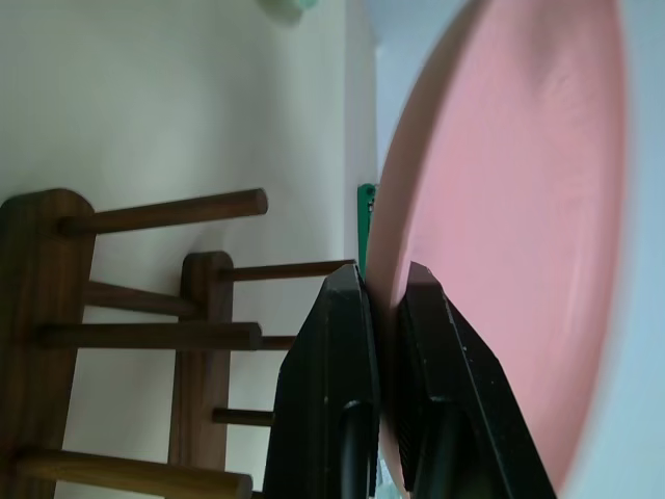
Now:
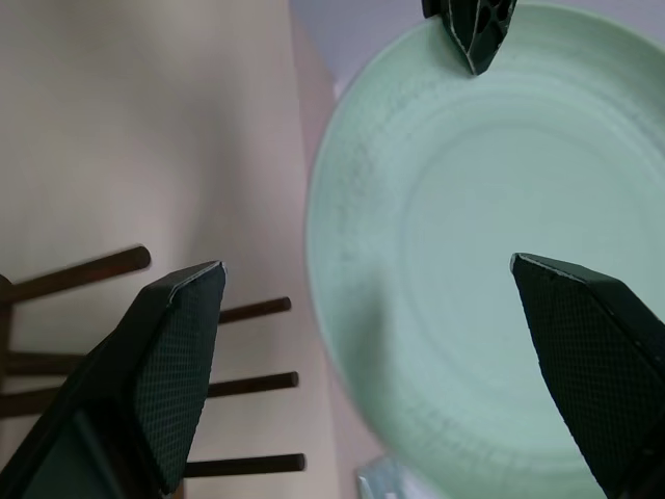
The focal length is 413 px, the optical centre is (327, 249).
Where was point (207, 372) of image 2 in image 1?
on the gripper
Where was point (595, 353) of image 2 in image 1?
on the gripper
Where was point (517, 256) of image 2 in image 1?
on the gripper
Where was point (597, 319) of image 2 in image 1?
on the gripper
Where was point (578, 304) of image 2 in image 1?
on the gripper
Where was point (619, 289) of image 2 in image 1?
on the gripper
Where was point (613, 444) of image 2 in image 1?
on the gripper
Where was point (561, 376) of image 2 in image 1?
on the gripper
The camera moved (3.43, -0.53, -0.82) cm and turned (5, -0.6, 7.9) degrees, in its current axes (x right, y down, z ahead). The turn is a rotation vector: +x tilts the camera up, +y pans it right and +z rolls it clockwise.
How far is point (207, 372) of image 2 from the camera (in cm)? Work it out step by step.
Match in image 1: it moves with the camera, so can't triangulate
Depth by eye ≈ 8.8 cm
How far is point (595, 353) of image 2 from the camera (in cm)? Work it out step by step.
Match in image 1: it moves with the camera, so can't triangulate
Depth by eye ≈ 7.1 cm
